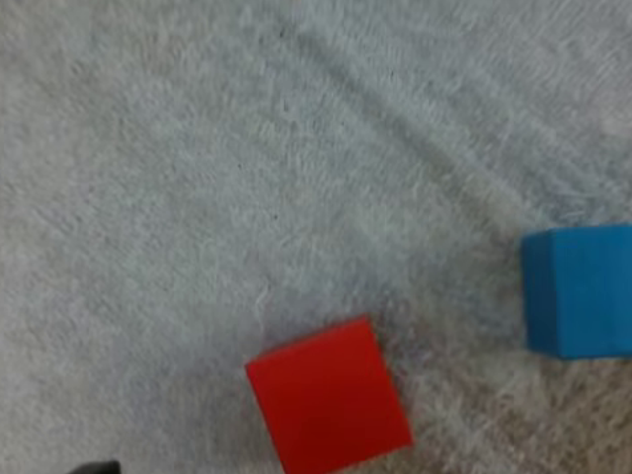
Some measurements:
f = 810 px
Prompt: Of the spot at pixel (319, 283) and the blue cube at pixel (604, 290), which sits deeper in the scene?
Response: spot at pixel (319, 283)

Prompt: Along the viewing direction, how far away is the spot at pixel (514, 174) (cm)?
Response: 26.3

Prompt: What's the depth of the red cube at pixel (327, 400) in this frame (cm)?
Response: 22.9

Prompt: What's the z-distance of the spot at pixel (225, 169) from the camera (cm)?
Response: 26.6

Prompt: Taking depth into account, what's the distance between the blue cube at pixel (604, 290) and the red cube at pixel (327, 400) (cm)?
Response: 8.5

Prompt: Between the spot at pixel (465, 138) and the spot at pixel (319, 283), what's the distance (cm)?
Response: 6.7

